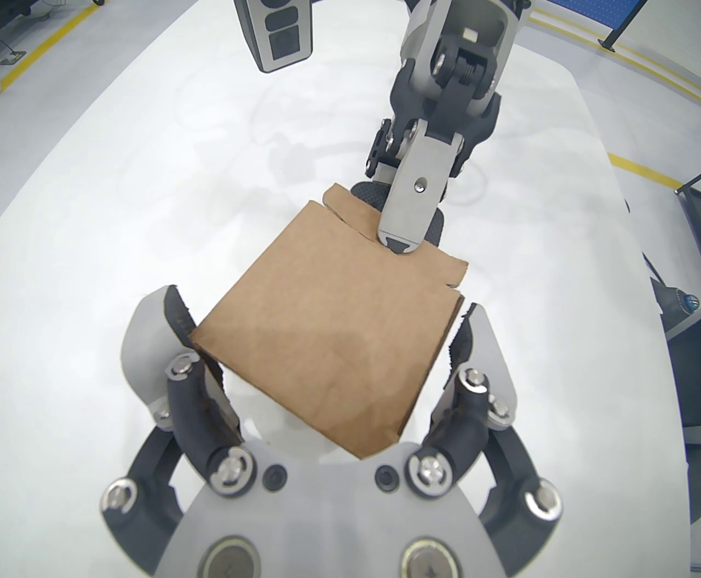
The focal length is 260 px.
The carton located at x=328, y=333 is how far from the camera? [inches] Reply in plain English.
Somewhere near 3.7 inches.
How much further away from here is the spot at pixel x=618, y=191 than the spot at pixel x=51, y=411? [inches] Reply in plain English.
6.4 inches farther.
Say the depth of the spot at pixel x=152, y=254. [inches] Reply in plain English.
It's about 7.1 inches away.
Can you measure the carton located at x=328, y=333 to the spot at pixel x=51, y=411? [inches] Reply in plain English.
That's roughly 6.8 inches.
how far away is the spot at pixel x=597, y=326 from the camera in this shot
[inches] Reply in plain English.
I'd estimate 8.6 inches.
How much distance separates the camera from the spot at pixel x=56, y=421? [inches] Reply in plain English.
The depth is 5.3 inches.
From where the camera stands, is the spot at pixel x=255, y=226 or the spot at pixel x=394, y=376 closer? Reply in plain English.
The spot at pixel x=394, y=376 is in front.
